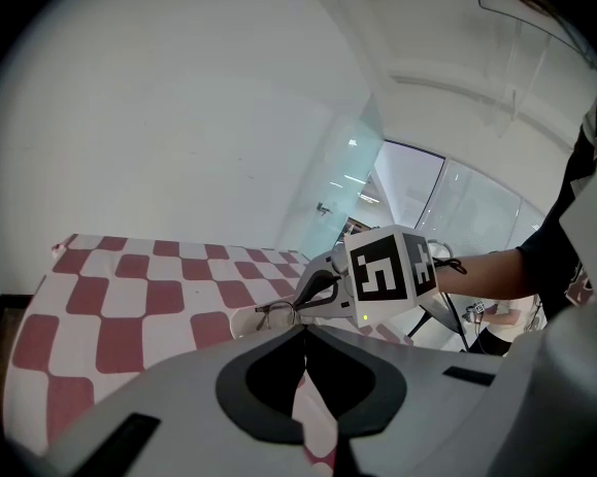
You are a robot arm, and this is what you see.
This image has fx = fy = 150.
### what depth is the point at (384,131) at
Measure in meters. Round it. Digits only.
1.81

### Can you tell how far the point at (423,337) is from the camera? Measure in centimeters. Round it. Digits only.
156

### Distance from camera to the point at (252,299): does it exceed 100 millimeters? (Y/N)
Y

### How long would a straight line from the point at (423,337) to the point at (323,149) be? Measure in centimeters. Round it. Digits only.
266

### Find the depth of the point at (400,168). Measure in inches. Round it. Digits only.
89

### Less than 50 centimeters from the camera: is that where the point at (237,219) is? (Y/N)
N

